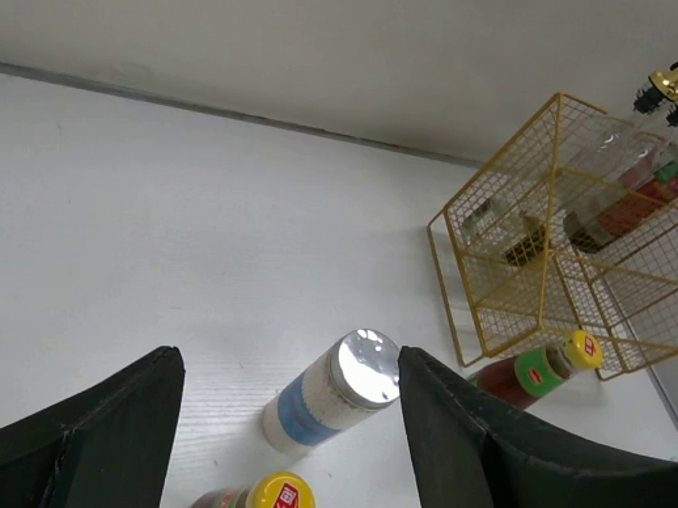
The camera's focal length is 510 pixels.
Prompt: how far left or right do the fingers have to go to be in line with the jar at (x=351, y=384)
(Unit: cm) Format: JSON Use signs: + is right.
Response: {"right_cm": 3.4}

